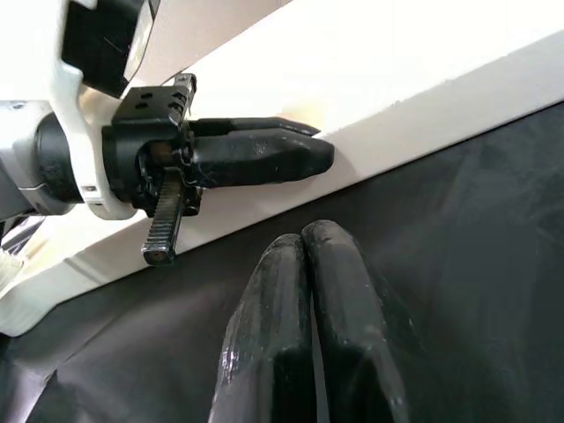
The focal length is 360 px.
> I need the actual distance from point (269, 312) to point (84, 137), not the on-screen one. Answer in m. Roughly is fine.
0.11m
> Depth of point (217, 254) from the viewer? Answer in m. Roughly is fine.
0.21m
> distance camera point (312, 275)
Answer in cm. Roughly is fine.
8cm
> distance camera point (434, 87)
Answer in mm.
143mm
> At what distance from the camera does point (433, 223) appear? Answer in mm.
141mm
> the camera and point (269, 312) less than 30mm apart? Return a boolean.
false
